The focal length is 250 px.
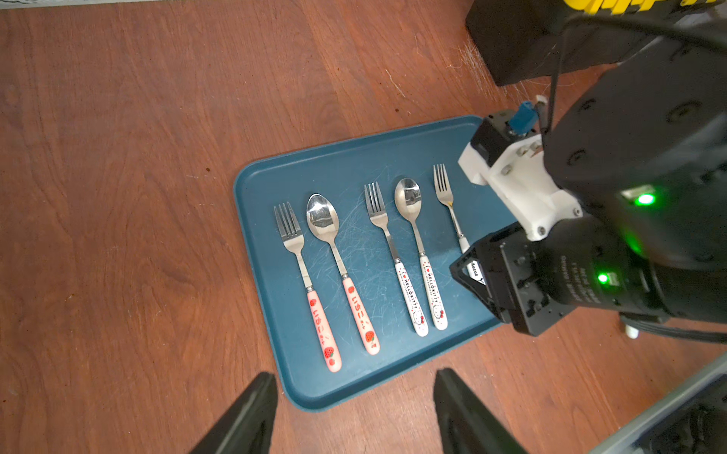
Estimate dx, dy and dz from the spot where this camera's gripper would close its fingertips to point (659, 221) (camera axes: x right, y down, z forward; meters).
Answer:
(0.119, -0.054, 0.005)

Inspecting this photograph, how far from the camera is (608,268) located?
145 mm

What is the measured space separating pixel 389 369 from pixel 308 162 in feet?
0.827

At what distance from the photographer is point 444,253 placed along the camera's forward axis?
13.08 inches

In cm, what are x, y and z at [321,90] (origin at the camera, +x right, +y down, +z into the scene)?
(-5.4, -19.1, 36.7)

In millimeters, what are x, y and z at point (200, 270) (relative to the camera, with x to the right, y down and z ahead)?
(-173, 40, 278)

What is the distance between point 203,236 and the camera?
28.8cm

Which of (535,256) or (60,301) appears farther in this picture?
(60,301)

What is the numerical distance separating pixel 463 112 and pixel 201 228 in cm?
40.5

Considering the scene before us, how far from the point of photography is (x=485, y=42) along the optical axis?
434mm

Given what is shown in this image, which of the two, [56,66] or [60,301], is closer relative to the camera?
[60,301]

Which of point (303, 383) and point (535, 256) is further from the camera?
point (303, 383)

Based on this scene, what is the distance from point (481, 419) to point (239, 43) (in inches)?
18.38

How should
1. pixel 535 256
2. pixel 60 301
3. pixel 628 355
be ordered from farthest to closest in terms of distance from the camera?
pixel 628 355 → pixel 60 301 → pixel 535 256

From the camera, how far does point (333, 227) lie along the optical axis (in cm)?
29.7

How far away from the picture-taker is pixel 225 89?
341 mm

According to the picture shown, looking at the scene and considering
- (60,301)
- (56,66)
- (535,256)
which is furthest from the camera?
(56,66)

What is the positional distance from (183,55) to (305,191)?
0.806ft

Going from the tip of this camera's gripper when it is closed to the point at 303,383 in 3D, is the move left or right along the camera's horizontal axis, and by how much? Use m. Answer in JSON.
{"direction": "left", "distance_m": 0.058}

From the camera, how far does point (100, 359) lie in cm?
24.2

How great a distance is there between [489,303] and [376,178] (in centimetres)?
19.5

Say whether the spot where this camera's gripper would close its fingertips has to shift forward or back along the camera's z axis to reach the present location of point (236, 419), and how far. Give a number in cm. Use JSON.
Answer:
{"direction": "back", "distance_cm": 2.7}

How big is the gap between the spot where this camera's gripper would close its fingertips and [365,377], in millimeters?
207

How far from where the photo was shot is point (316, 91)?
14.38 inches

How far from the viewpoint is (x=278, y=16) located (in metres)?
0.388

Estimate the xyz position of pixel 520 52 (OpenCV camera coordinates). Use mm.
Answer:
(244, -254, 384)

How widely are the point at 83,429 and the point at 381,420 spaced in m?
0.276
